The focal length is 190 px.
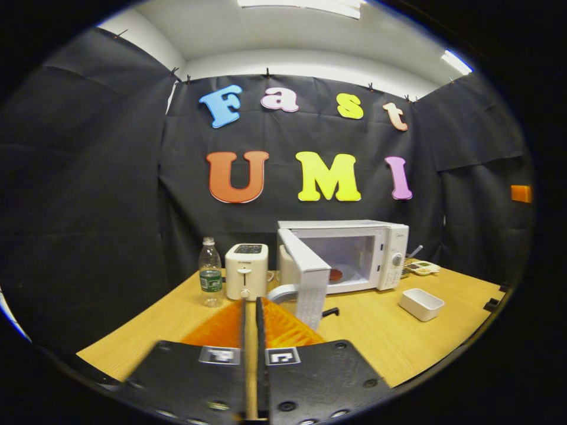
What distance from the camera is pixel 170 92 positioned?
755 mm

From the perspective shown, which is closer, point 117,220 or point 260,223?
point 117,220

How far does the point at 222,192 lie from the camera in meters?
0.866

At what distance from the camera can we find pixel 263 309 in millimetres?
123

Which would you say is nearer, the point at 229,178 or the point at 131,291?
the point at 131,291

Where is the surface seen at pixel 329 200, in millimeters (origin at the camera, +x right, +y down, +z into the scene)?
(232, -69, 930)

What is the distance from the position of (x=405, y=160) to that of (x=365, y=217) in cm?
52.6

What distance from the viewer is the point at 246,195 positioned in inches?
34.81

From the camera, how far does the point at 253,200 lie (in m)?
0.889

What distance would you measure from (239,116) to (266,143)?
249 mm

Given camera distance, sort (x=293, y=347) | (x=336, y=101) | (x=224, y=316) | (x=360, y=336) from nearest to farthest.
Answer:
(x=293, y=347)
(x=224, y=316)
(x=360, y=336)
(x=336, y=101)

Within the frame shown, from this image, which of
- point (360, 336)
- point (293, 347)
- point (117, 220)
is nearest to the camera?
point (293, 347)

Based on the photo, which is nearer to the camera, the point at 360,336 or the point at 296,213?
the point at 360,336

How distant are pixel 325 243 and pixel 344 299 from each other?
0.706 ft

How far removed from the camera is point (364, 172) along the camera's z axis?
0.951 meters

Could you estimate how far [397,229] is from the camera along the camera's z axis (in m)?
0.487

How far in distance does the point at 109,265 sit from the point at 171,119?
90.2 centimetres

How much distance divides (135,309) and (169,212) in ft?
1.850

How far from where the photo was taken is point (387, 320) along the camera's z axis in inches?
13.61

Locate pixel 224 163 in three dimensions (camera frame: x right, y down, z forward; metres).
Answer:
(-0.289, -0.282, 0.877)

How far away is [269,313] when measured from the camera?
0.380ft

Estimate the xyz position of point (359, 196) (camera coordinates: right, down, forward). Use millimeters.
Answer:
(408, -97, 942)

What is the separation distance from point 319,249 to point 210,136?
829 mm
